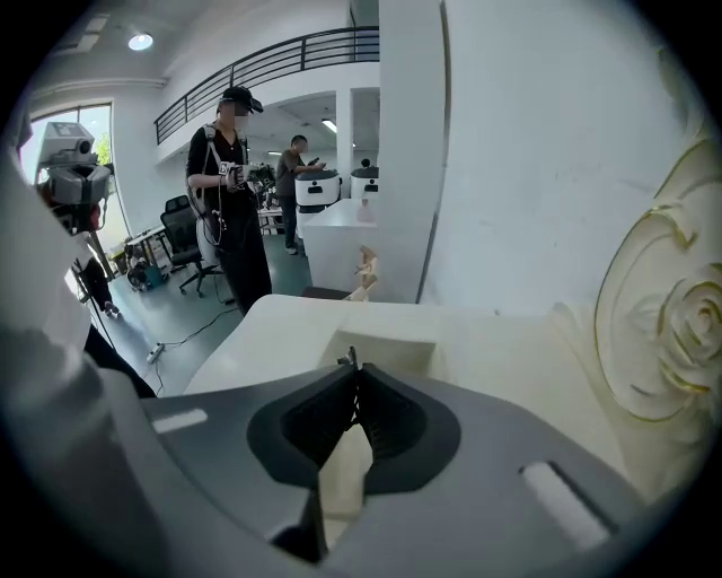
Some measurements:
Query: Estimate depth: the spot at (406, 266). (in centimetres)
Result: about 89 centimetres
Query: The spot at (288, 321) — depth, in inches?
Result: about 11 inches
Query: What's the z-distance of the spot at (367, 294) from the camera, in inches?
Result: about 21 inches
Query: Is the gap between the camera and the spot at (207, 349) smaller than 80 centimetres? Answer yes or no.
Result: no
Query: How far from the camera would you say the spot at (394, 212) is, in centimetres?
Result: about 74 centimetres
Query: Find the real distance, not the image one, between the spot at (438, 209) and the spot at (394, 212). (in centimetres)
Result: about 20 centimetres
